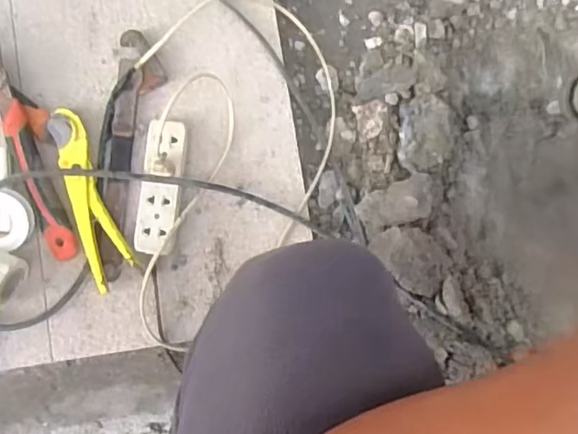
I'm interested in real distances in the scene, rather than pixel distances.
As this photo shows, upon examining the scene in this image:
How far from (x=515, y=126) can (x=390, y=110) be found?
0.574 feet

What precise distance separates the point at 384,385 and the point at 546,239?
472 mm

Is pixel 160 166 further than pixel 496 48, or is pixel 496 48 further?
pixel 496 48

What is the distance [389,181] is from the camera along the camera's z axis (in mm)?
661

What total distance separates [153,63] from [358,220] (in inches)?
11.25

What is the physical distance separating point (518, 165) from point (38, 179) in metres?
0.566

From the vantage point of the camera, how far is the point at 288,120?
67.2 centimetres

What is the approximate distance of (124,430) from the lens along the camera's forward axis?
0.646 metres

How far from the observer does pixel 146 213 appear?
0.624 m

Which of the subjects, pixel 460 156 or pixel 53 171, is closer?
pixel 53 171

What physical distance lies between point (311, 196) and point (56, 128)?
28.9 cm

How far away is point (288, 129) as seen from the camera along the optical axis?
2.200 ft

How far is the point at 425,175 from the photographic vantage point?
63.7 cm

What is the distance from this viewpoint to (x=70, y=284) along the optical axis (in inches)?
24.66

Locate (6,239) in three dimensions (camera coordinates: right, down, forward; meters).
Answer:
(-0.304, 0.024, 0.612)

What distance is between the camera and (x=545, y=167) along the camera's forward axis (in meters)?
0.761

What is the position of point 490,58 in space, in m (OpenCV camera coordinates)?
(0.238, -0.189, 0.731)

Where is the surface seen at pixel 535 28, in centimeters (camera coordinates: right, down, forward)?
(29.5, -22.8, 74.6)

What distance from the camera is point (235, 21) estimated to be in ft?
2.225

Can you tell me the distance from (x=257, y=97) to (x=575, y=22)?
16.22 inches
